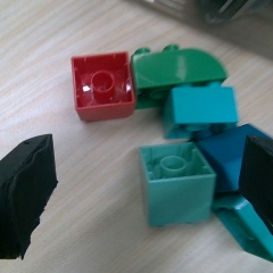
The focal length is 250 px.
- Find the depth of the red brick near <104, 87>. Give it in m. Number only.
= 0.14
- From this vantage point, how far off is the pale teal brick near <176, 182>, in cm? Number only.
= 11
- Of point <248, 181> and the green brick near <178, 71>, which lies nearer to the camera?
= point <248, 181>
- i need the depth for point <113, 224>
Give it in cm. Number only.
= 14
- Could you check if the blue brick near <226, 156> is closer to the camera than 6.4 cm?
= No
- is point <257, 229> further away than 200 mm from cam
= No
